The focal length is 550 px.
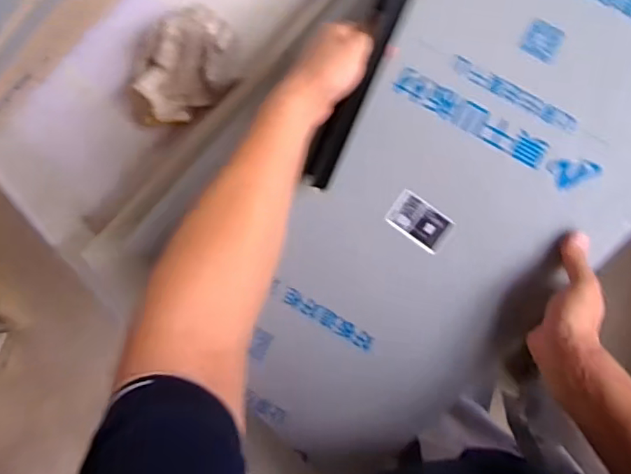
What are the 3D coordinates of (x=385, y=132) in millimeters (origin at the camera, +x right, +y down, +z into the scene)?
(75, -110, 569)

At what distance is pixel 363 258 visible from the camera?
1.927 feet

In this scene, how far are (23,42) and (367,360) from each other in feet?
2.029

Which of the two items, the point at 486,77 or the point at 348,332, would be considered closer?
the point at 486,77

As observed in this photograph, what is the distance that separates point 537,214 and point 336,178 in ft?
0.686

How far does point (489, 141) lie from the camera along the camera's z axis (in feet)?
1.736

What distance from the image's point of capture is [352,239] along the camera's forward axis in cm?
58.8

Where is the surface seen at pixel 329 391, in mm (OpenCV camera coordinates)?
(19, 163, 609)

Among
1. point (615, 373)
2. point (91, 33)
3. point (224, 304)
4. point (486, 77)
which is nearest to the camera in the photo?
point (224, 304)

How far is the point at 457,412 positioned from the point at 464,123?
1.644 ft

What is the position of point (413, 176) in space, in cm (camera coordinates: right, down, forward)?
(10.4, -6.4, 56.9)

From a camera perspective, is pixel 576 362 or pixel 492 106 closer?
pixel 576 362

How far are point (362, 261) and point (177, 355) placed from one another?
0.853ft

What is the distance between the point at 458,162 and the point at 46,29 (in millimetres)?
593

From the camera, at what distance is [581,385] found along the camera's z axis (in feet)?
1.505

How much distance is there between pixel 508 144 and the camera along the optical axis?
52.3 centimetres

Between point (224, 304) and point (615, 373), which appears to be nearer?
point (224, 304)

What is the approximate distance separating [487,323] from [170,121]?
48.8 centimetres

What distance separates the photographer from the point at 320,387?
2.006ft

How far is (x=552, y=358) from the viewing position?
0.485 m

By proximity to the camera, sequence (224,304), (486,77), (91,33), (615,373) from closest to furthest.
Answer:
(224,304) < (615,373) < (486,77) < (91,33)

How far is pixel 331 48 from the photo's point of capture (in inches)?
18.93

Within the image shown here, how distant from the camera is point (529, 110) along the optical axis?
0.511 m
